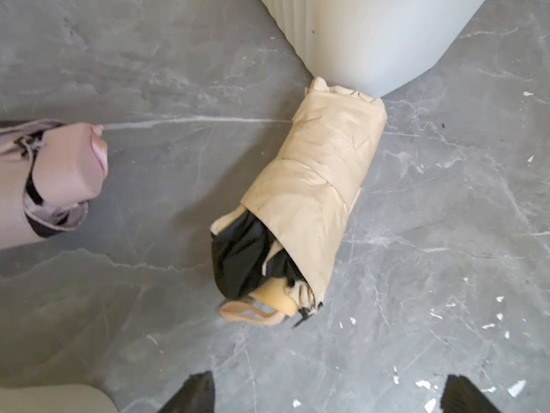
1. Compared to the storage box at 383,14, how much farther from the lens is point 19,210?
Roughly 1.3 inches
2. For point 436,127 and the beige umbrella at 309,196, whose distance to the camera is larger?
Point 436,127
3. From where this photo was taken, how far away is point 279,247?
Roughly 7.2 inches
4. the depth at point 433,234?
Roughly 9.6 inches
